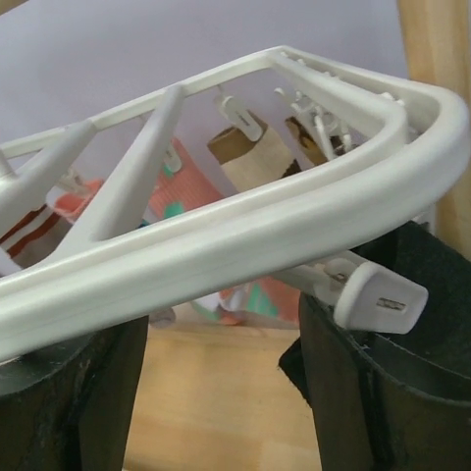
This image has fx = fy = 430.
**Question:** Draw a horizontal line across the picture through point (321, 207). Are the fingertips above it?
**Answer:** no

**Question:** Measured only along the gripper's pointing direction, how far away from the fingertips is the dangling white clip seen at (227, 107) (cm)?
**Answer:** ~20.0 centimeters

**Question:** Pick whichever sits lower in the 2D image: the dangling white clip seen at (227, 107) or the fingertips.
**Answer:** the fingertips

